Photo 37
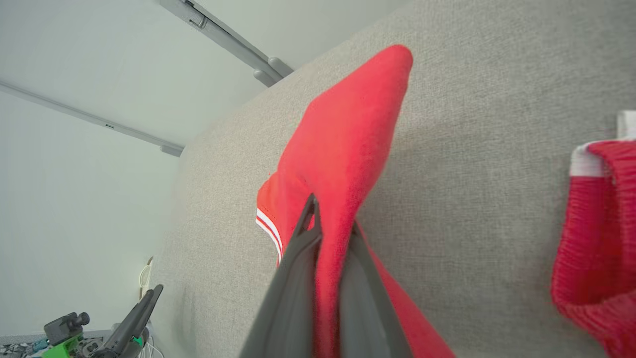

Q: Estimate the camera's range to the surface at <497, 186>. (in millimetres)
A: 147 millimeters.
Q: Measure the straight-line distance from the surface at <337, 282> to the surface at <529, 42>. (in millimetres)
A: 203 millimeters.
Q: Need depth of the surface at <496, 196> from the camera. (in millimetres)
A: 146 millimeters.
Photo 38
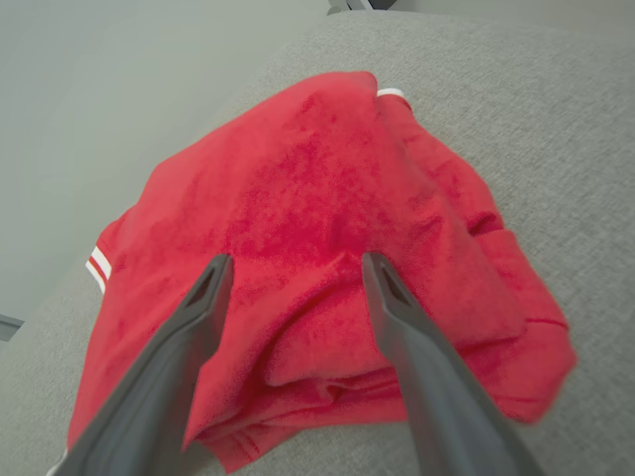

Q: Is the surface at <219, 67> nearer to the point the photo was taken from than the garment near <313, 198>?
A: No.
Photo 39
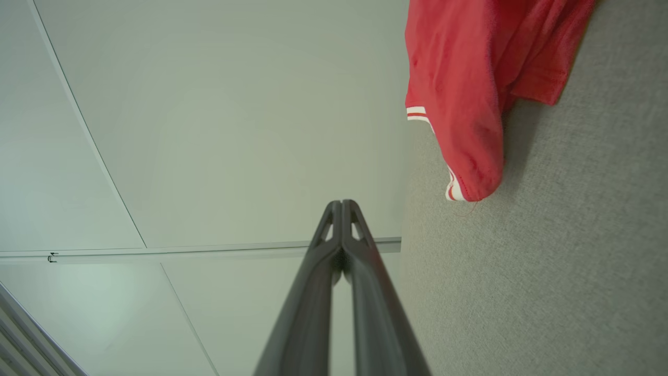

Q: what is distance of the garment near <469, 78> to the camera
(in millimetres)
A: 137 millimeters.
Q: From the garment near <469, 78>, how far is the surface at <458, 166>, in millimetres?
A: 58 millimeters.
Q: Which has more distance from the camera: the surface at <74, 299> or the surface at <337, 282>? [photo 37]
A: The surface at <74, 299>.
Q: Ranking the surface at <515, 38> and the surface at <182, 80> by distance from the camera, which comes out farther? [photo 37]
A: The surface at <182, 80>.
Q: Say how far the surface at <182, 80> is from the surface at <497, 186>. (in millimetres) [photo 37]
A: 935 millimeters.
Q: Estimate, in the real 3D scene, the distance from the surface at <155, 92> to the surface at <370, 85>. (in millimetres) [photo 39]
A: 571 millimeters.
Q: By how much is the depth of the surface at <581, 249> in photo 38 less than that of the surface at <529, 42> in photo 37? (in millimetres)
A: 53 millimeters.
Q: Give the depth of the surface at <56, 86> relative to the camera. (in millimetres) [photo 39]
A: 659 millimeters.
